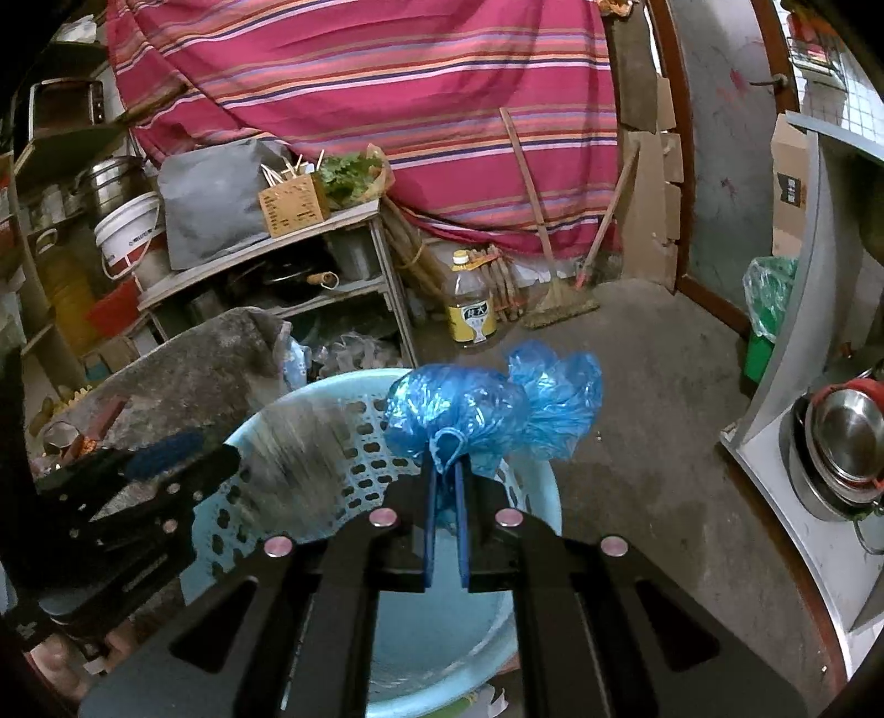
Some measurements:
Is the crinkled blue plastic bag located at x=449, y=407 small enough across to fit a 2.9cm opening? (Y/N)
N
